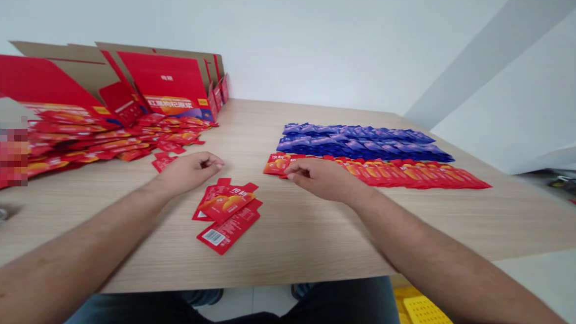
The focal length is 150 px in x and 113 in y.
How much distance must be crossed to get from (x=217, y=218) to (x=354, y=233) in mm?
269

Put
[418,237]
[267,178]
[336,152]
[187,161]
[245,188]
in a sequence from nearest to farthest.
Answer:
[418,237]
[187,161]
[245,188]
[267,178]
[336,152]

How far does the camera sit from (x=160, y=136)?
485mm

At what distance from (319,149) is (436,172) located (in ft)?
1.197

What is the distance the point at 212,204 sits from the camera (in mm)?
300

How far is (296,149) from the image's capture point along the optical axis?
51.9 centimetres

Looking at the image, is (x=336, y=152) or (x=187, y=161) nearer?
(x=187, y=161)

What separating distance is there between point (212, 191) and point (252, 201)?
0.319ft

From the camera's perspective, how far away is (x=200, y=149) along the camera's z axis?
48.1 cm

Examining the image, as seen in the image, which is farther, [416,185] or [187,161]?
[416,185]

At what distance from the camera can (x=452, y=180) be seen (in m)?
0.476

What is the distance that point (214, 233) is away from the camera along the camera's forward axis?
26.4cm

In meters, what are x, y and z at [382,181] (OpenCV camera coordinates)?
(0.258, 0.073, 0.437)

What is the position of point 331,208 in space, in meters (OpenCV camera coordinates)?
(0.096, 0.139, 0.351)

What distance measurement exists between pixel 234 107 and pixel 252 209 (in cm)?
79.5

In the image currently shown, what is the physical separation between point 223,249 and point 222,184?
17.7 centimetres

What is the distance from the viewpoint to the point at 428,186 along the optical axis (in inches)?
17.75

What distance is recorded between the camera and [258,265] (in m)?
0.239

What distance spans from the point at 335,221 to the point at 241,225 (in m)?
0.191

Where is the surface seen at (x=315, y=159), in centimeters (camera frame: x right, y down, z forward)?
(4.6, -0.5, 26.3)

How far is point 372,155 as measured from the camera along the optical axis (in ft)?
1.671

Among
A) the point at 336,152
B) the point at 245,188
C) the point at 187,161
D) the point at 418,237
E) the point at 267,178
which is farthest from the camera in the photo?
the point at 336,152
